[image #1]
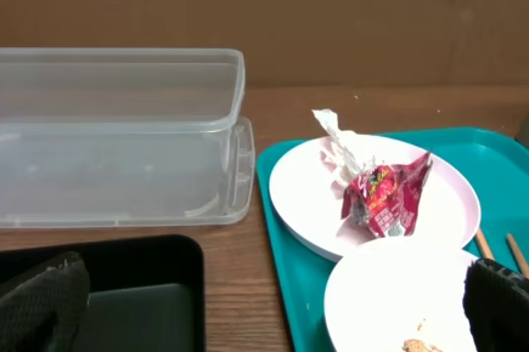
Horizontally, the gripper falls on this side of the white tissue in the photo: left
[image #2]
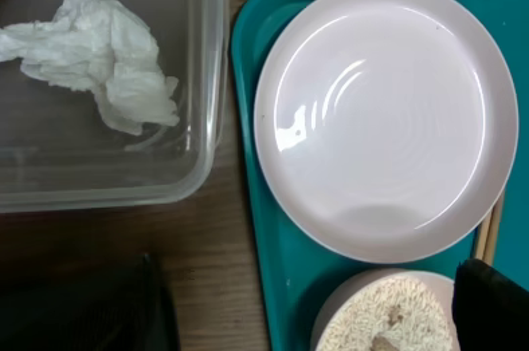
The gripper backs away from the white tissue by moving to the right.
